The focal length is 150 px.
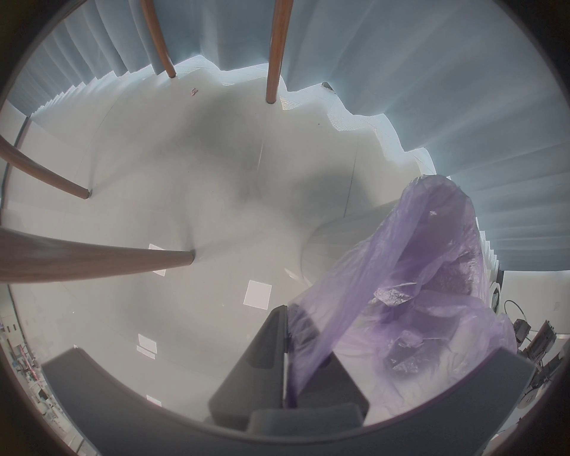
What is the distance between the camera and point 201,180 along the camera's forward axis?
296 millimetres

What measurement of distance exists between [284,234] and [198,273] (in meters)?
0.198

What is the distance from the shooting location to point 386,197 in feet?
1.253

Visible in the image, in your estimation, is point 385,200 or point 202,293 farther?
point 385,200

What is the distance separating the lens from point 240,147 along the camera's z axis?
0.315 meters

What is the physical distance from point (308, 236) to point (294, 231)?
33mm

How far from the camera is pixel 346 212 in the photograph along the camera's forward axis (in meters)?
0.353

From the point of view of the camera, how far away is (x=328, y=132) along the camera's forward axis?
1.176ft

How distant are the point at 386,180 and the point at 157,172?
23.36 inches

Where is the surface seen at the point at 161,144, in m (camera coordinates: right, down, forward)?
(-0.298, -0.204, 0.280)

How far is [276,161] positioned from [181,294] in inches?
14.05

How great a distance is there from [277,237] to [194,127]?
0.333 m

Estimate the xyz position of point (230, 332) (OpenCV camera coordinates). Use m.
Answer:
(-0.119, 0.229, 0.291)

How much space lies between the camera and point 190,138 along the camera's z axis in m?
0.294

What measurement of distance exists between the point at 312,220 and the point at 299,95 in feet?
1.184

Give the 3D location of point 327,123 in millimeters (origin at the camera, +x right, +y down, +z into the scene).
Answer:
(115, -288, 360)

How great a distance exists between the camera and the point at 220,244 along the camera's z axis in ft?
0.980

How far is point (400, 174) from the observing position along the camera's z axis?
401mm

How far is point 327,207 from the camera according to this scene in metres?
0.345

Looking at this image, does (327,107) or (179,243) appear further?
(327,107)
